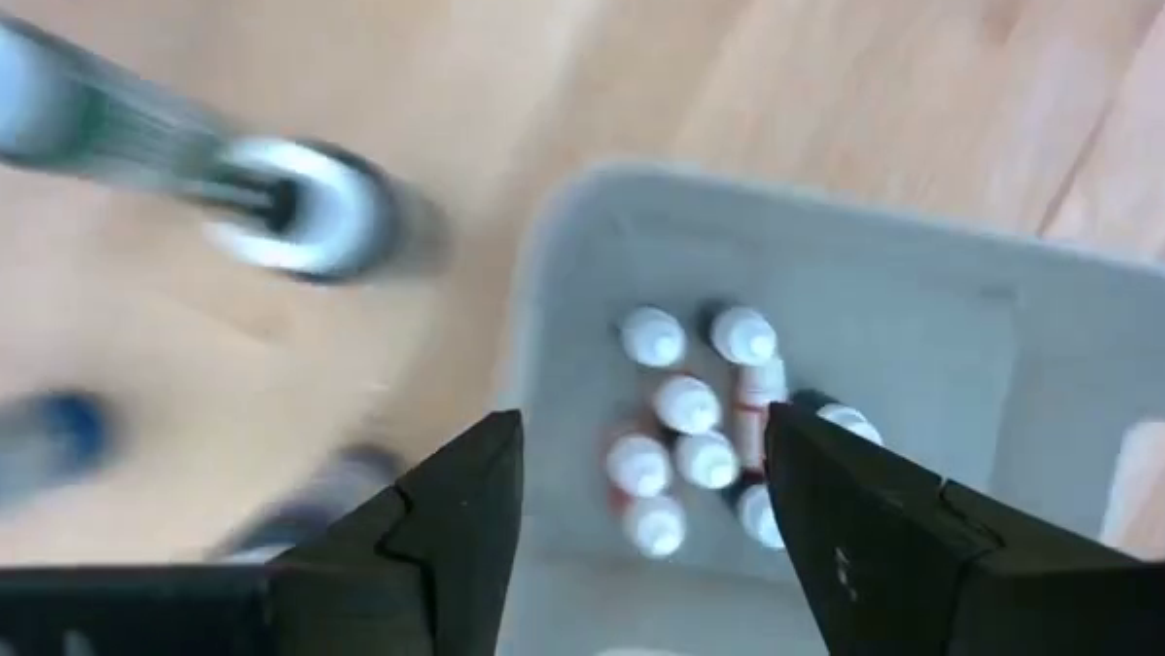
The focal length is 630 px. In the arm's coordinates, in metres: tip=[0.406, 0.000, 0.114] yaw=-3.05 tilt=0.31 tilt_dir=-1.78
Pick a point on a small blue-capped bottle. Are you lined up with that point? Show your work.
Small blue-capped bottle: pixel (34, 442)
Spot straight below the gripper: (578, 345)
Gap right in the image ≈ -0.172 m
Gap up in the image ≈ -0.026 m
Image right, in the arm's axes = (cos(yaw), sin(yaw)) = (cos(-3.05), sin(-3.05)) = (-0.996, -0.091)
Image up, in the arm's axes = (-sin(yaw), cos(yaw)) = (0.091, -0.996)
Move = gap right × image right + gap up × image up = -0.172 × (-0.996, -0.091) + (-0.026) × (0.091, -0.996) = (0.169, 0.042) m
Goal = tip + move = (0.406, 0.000) + (0.169, 0.042) = (0.575, 0.042) m
Length of the move = √(0.169² + 0.042²) = 0.174 m
Lined up (within 0.02 m)? 0.174 ≥ 0.02, so no
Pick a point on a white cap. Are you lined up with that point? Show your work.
White cap: pixel (685, 405)
Spot straight below the gripper: (578, 345)
Gap right in the image ≈ 0.030 m
Gap up in the image ≈ -0.015 m
Image right, in the arm's axes = (cos(yaw), sin(yaw)) = (cos(-3.05), sin(-3.05)) = (-0.996, -0.091)
Image up, in the arm's axes = (-sin(yaw), cos(yaw)) = (0.091, -0.996)
Move = gap right × image right + gap up × image up = 0.030 × (-0.996, -0.091) + (-0.015) × (0.091, -0.996) = (-0.031, 0.012) m
Goal = tip + move = (0.406, 0.000) + (-0.031, 0.012) = (0.375, 0.012) m
Length of the move = √((-0.031)² + 0.012²) = 0.033 m
Lined up (within 0.02 m)? 0.033 ≥ 0.02, so no
